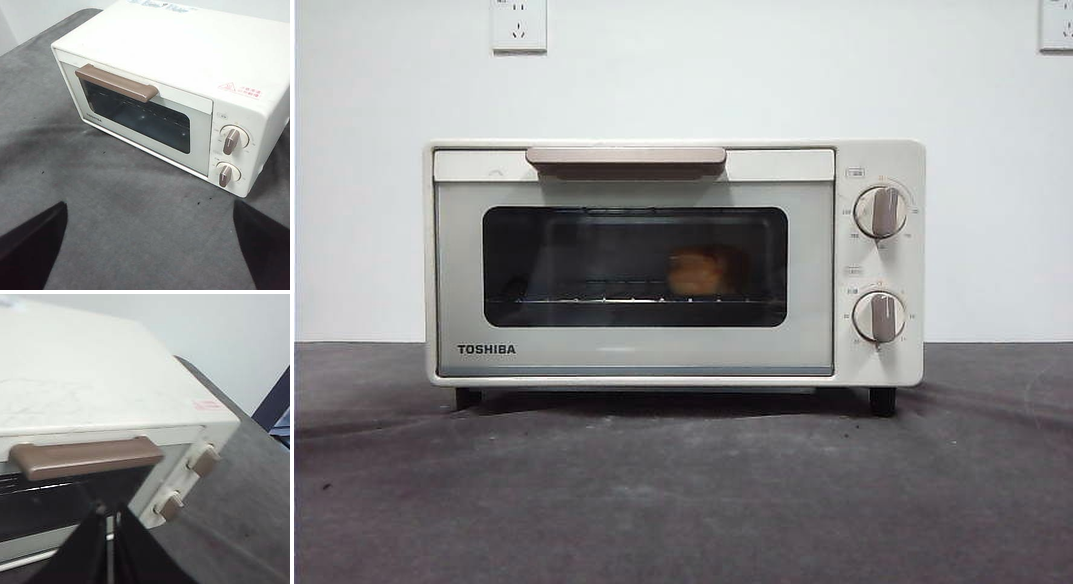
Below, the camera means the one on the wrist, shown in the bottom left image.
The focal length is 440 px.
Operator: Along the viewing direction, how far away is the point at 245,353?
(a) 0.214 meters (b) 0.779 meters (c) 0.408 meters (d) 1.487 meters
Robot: (d)
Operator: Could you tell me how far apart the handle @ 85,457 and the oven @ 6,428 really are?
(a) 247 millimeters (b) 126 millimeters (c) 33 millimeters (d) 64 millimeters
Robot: (d)
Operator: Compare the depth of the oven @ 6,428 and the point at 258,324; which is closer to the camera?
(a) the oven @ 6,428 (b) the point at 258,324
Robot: (a)
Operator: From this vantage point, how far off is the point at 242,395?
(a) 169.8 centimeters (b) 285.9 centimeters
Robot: (a)
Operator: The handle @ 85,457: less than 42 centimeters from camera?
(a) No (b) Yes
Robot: (b)
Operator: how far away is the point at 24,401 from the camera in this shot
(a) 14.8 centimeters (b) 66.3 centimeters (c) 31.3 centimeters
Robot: (c)
